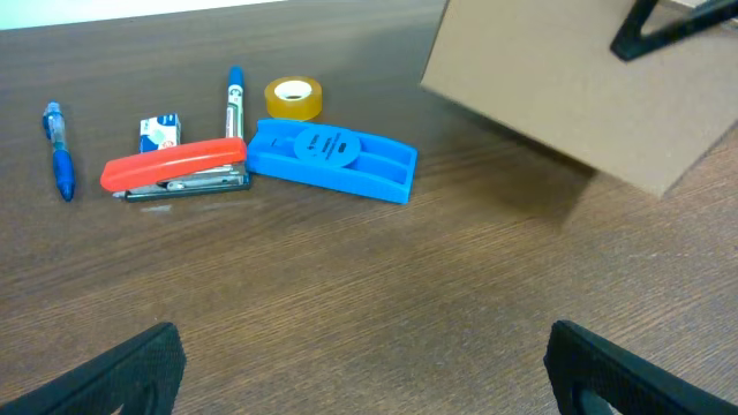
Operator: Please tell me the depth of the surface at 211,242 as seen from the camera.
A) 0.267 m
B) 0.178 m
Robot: A)
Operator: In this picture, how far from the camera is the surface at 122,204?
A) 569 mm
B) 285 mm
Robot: B)
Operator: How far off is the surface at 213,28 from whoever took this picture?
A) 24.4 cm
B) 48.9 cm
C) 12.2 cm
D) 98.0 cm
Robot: B)
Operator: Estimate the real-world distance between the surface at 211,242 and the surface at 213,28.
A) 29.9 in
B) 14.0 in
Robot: B)
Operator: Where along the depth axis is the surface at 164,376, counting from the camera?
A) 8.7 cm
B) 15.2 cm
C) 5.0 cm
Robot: A)
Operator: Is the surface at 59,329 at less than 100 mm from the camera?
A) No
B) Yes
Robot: A)
